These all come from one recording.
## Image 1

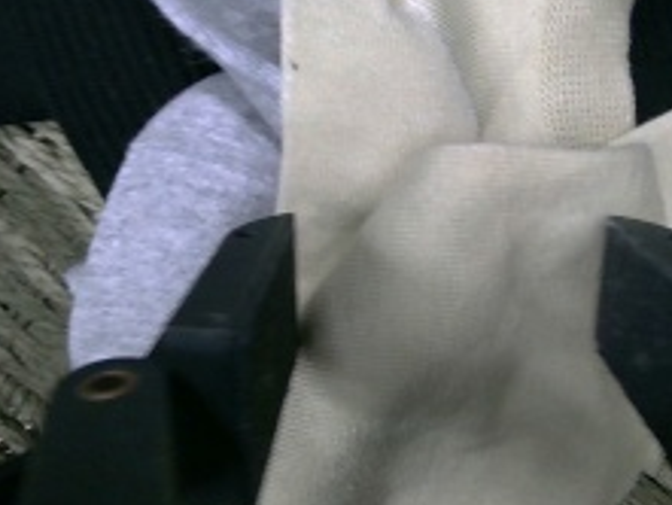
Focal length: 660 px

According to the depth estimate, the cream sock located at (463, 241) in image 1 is 8.4 centimeters from the camera.
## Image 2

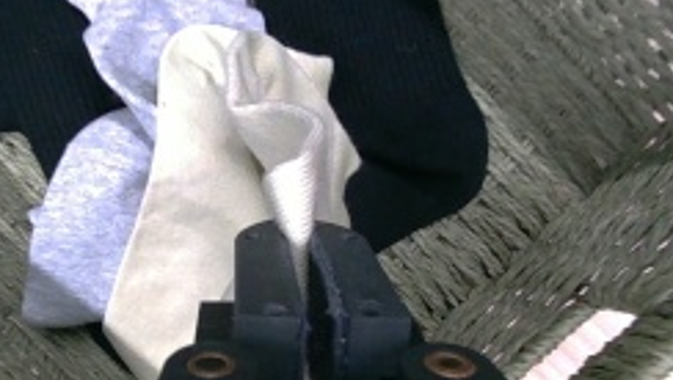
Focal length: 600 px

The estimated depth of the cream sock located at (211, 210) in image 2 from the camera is 21.4 centimeters.
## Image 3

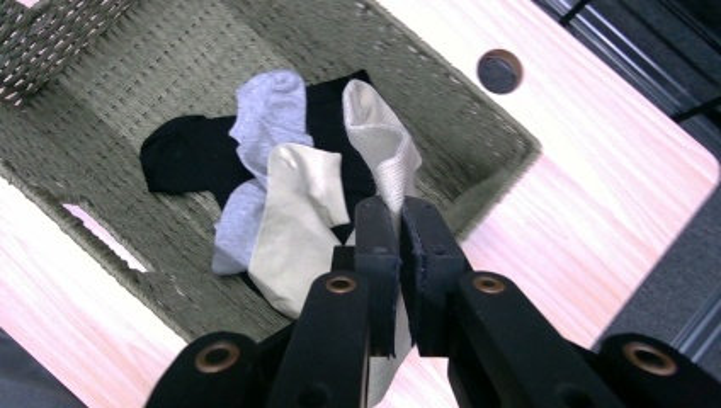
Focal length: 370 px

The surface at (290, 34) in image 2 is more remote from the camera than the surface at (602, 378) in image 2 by 8.9 centimeters.
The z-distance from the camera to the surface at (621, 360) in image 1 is 8.6 centimeters.
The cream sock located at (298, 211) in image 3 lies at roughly 32.1 centimeters from the camera.
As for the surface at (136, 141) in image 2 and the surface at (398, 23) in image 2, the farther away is the surface at (398, 23) in image 2.
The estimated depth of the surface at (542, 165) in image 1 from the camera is 8.3 centimeters.
